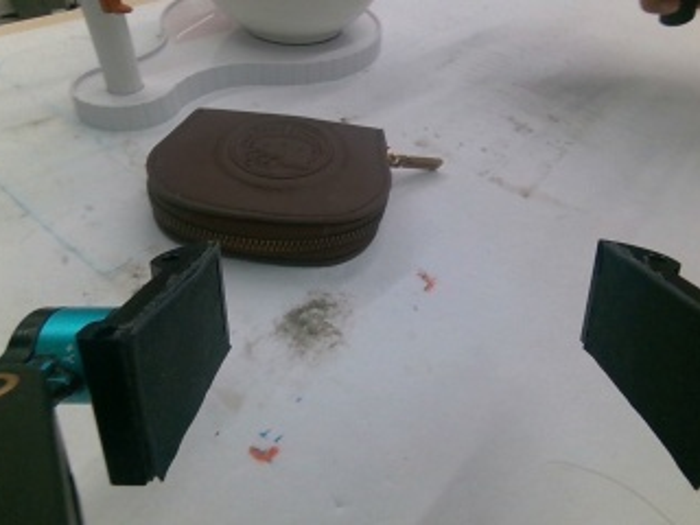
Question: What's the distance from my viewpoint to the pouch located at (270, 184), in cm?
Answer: 20.4 centimetres.

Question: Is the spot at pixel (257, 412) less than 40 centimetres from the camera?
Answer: yes

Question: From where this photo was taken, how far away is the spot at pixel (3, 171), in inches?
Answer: About 9.5 inches from the camera.

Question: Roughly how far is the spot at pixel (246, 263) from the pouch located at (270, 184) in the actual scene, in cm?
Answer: It's about 3.6 centimetres.

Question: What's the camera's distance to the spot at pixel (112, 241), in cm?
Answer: Maybe 21.2 centimetres.

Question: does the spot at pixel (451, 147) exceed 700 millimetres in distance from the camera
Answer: no

